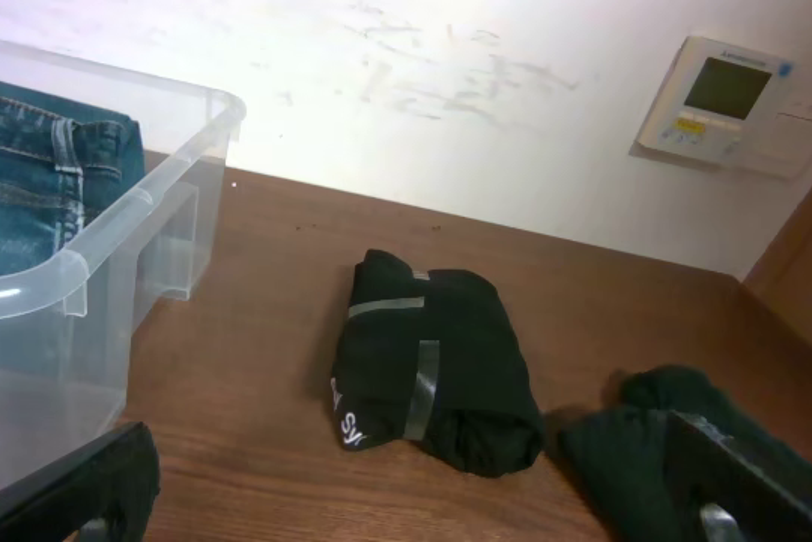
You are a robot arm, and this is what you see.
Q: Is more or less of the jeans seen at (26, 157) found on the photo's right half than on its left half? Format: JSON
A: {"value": "less"}
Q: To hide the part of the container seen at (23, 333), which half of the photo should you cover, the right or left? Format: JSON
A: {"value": "left"}
